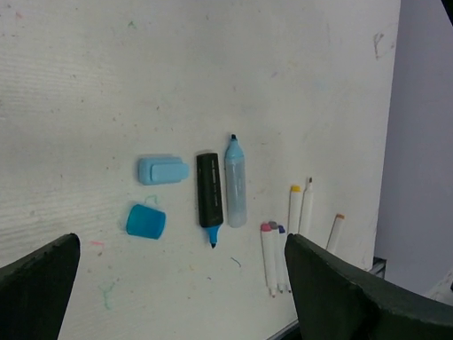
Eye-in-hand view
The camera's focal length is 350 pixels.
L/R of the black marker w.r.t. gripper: right
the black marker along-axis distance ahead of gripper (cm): 12.5
